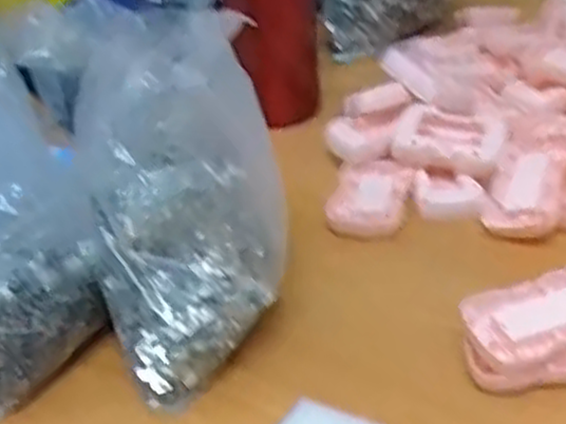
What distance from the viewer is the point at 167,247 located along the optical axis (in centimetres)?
51.6

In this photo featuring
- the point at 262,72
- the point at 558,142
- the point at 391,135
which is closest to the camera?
the point at 558,142

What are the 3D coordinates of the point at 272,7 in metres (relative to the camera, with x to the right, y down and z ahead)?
(-0.009, -0.184, 0.765)

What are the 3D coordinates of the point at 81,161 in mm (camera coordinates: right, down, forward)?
(-124, -31, 522)

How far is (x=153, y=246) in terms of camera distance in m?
0.52

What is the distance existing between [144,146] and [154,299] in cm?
9.1

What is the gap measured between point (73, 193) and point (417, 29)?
0.56m

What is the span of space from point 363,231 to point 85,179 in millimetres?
215

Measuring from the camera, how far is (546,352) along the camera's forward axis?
478 mm

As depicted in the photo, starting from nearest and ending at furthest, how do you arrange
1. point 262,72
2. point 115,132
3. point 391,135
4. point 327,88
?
point 115,132
point 391,135
point 262,72
point 327,88

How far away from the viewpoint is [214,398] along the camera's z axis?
509mm

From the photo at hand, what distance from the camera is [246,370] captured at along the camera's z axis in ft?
1.79

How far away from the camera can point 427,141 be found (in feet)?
2.22

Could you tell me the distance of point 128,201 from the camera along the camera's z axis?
0.50m

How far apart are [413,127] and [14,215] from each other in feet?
1.11

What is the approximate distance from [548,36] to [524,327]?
1.338 ft

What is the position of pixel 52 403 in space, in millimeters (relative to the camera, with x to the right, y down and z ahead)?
(-139, 116, 512)

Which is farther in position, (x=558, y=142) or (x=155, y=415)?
(x=558, y=142)

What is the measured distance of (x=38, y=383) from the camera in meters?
0.51

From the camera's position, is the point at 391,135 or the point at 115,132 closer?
the point at 115,132

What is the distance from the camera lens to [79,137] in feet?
1.70
